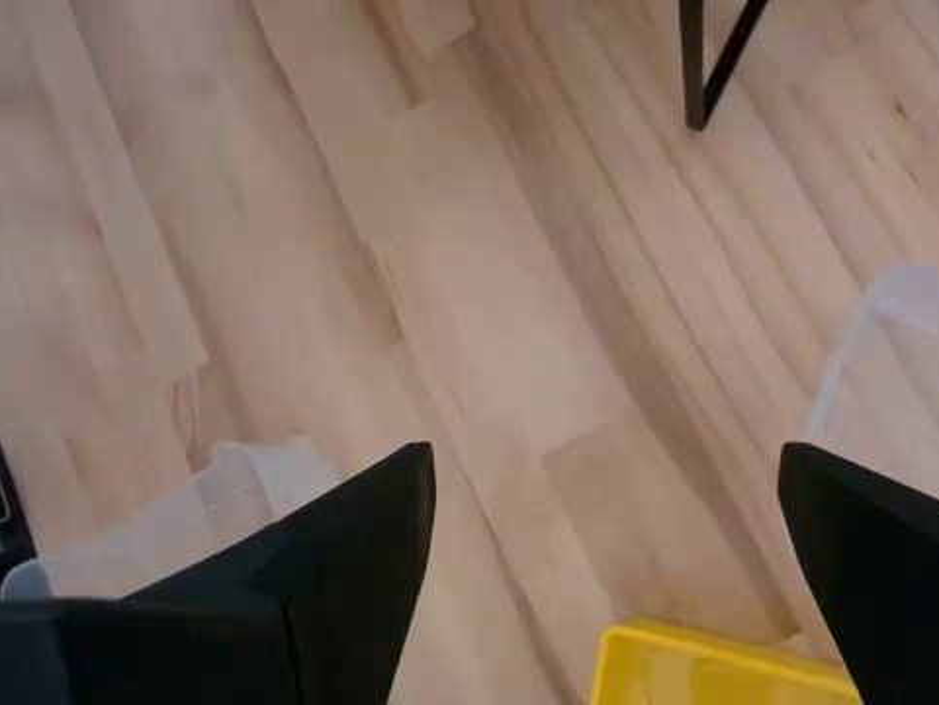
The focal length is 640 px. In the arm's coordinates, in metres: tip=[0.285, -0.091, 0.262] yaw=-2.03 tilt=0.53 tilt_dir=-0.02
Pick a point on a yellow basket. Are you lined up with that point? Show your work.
Yellow basket: pixel (668, 664)
Going straight down, the gripper lands at: (686, 440)
Error right in the picture: about -0.013 m
Error up in the picture: about -0.127 m
Picture right, in the arm's axes = (cos(yaw), sin(yaw)) = (cos(-2.03), sin(-2.03)) = (-0.443, -0.896)
Picture up, in the arm's axes = (-sin(yaw), cos(yaw)) = (0.896, -0.443)
Move = error right * picture right + error up * picture up = -0.013 * (-0.443, -0.896) + (-0.127) * (0.896, -0.443) = (-0.108, 0.068) m
Target = tip + move = (0.285, -0.091) + (-0.108, 0.068) = (0.177, -0.023) m
Distance to move = sqrt((-0.108)^2 + 0.068^2) = 0.128 m
Lined up (within 0.02 m)? 0.128 >= 0.02, so no
